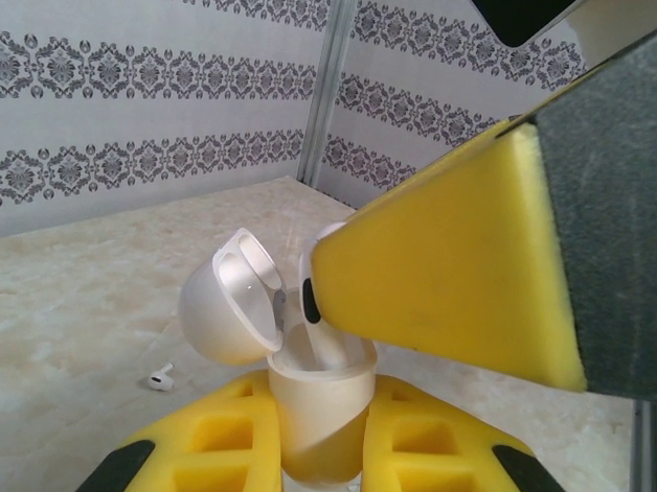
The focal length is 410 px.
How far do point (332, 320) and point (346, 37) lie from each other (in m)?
0.883

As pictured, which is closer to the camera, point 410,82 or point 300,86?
point 410,82

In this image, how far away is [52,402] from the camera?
33.2 centimetres

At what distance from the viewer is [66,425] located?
0.318 metres

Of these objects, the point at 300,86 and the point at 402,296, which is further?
the point at 300,86

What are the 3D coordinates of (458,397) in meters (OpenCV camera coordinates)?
(0.141, 0.164, 0.445)

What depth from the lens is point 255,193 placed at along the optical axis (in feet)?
2.638

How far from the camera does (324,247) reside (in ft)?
0.224

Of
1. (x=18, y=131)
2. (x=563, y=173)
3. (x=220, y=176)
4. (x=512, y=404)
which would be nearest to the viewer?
(x=563, y=173)

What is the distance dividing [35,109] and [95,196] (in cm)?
14.5

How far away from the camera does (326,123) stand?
3.015 feet

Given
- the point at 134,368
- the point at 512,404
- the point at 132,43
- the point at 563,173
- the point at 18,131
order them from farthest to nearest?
the point at 132,43
the point at 18,131
the point at 512,404
the point at 134,368
the point at 563,173

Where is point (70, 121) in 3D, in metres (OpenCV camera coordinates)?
(-0.338, -0.163, 0.528)

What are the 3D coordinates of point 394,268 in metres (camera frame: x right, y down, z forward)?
(0.010, 0.003, 0.061)

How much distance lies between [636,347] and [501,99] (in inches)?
29.44

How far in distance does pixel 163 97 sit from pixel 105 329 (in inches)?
14.69

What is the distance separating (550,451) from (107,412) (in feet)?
1.373

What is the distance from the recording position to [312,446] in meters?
0.073

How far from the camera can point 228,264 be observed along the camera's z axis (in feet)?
0.270

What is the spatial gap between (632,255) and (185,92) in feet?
2.278

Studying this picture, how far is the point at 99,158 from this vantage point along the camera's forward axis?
0.579m

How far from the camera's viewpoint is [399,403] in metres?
0.075

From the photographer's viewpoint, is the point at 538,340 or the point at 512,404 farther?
the point at 512,404
